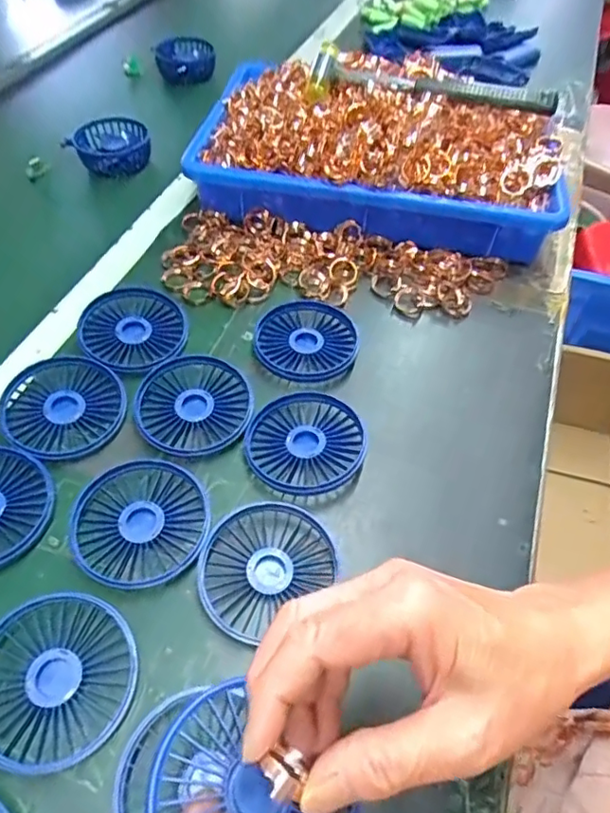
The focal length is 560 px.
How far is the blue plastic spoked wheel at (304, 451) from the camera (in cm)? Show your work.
Opposite edges: (244, 444), (366, 444)
Actual span ~ 9.0 cm
Span in pixels = 366 - 244 = 122 px
Depth = focal length * actual span / span in pixels = 560 * 9.0 / 122 = 41.3 cm
